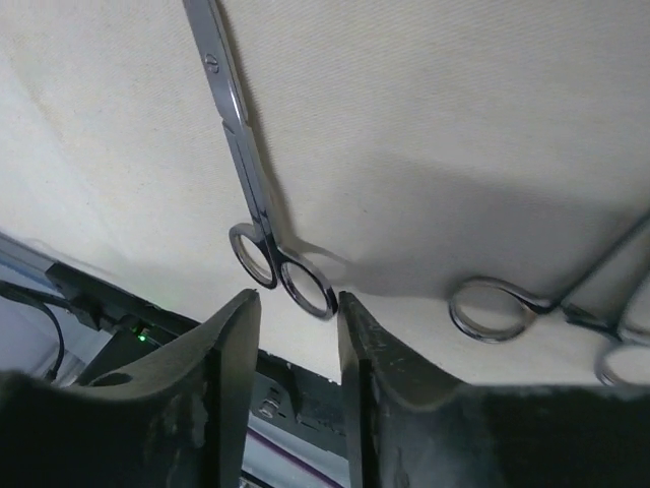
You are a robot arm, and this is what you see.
<question>Depth estimate for point column 75, row 205, please.</question>
<answer>0.219 m</answer>
<question>What is the distance between the camera and point column 146, row 121?</question>
<answer>0.142 m</answer>
<question>the camera and point column 569, row 368 more than 0.09 m apart? (yes/no)</question>
<answer>yes</answer>
